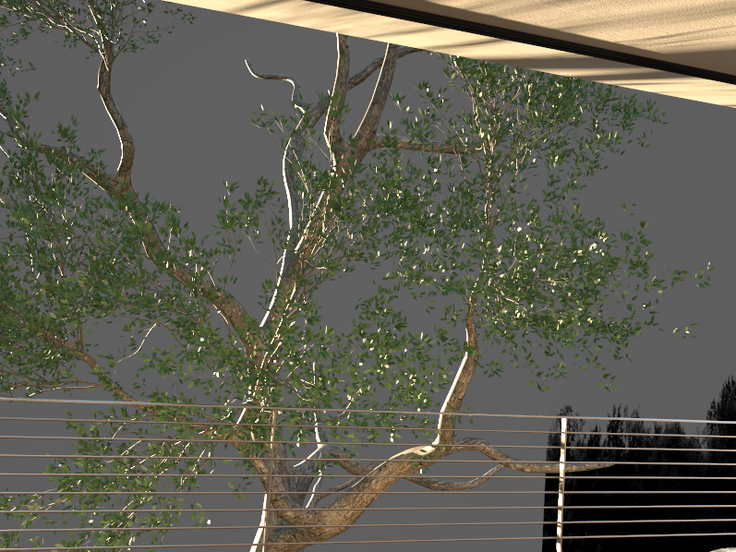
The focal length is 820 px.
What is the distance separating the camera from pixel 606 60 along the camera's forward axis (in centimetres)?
380

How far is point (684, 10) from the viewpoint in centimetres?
283

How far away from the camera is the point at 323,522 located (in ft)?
36.2

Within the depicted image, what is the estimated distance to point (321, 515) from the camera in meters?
11.0

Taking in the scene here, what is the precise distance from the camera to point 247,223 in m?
7.48

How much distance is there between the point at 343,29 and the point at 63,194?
5.42 metres

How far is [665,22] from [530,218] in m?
4.16

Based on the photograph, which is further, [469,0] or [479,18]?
[479,18]

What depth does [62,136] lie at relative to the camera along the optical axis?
873 centimetres

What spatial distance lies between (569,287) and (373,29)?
4073mm

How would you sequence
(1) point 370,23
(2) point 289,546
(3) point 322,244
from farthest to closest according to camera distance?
(2) point 289,546 → (3) point 322,244 → (1) point 370,23

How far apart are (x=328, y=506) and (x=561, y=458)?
7.04m

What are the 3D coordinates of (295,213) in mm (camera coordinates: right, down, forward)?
(-1161, -1013, 13294)

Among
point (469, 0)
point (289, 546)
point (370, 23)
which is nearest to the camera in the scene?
point (469, 0)

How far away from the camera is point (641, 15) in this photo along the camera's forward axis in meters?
2.95

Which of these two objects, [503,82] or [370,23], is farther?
[503,82]

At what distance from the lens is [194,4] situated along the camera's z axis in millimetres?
3785

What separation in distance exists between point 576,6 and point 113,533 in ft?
20.6

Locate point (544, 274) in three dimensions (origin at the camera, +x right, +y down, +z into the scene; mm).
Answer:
(1650, -13, 7560)

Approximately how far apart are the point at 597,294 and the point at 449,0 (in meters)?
5.40

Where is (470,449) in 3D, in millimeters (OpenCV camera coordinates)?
(1463, 2467, 11620)

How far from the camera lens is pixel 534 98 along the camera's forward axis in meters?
8.08

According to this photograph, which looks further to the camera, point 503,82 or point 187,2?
point 503,82
